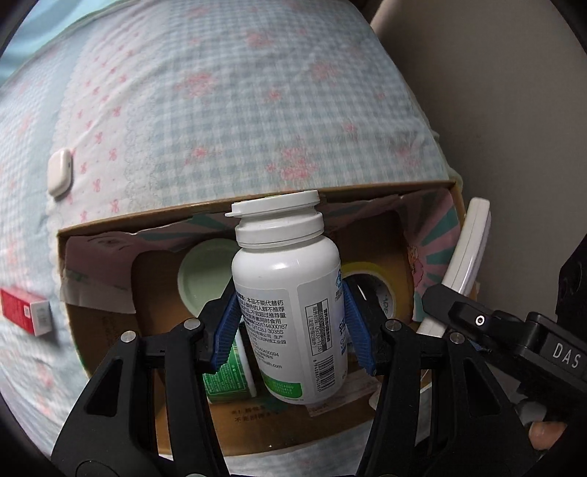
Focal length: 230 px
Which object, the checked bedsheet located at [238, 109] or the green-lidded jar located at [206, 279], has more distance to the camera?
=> It's the checked bedsheet.
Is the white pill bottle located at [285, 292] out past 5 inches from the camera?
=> no
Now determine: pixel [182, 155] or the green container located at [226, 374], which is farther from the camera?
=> It would be pixel [182, 155].
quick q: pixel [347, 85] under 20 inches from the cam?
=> yes
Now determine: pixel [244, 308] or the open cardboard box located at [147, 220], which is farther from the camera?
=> The open cardboard box located at [147, 220], it's more distant.
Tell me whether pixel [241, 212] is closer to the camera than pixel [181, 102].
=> yes
